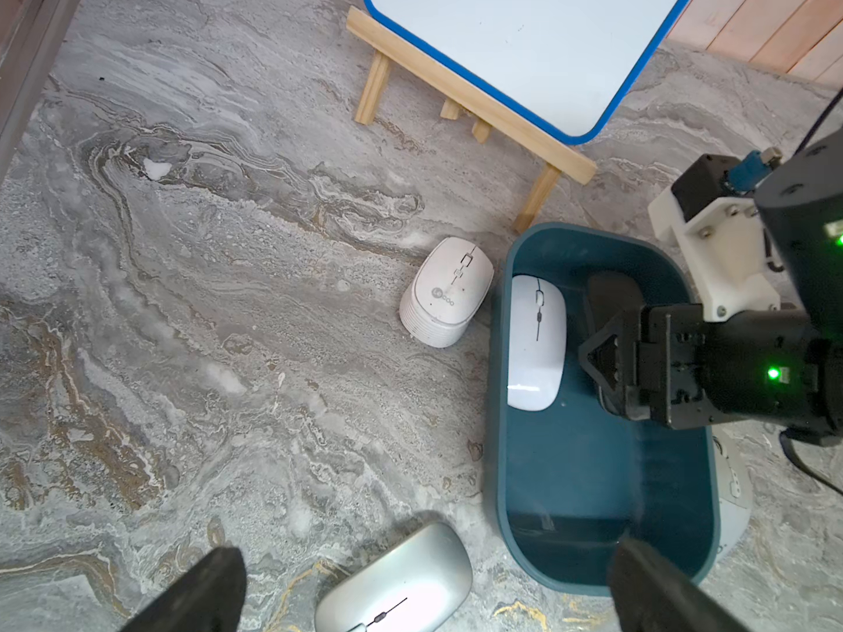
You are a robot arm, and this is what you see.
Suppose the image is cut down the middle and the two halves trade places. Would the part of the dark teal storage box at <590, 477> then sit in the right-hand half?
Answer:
no
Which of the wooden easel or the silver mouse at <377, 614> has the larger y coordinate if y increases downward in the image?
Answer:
the silver mouse
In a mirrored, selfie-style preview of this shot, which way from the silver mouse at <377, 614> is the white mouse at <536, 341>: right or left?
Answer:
left
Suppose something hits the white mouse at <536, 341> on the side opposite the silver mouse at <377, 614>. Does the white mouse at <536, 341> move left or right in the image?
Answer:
left
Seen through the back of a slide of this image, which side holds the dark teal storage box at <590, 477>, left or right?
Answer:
left
